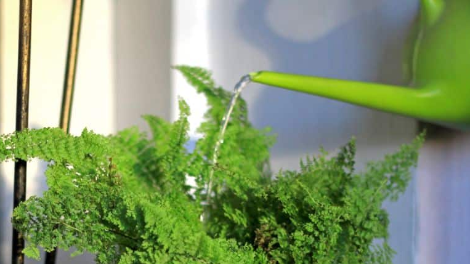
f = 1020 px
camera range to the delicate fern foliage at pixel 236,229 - 0.707 m
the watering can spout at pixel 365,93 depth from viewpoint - 0.771 m
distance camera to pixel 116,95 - 1.015 m
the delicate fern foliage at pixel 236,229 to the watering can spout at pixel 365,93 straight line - 0.158 m
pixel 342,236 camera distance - 0.670 m
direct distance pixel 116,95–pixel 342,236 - 0.411 m
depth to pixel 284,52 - 0.957 m
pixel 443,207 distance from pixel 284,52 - 0.227 m
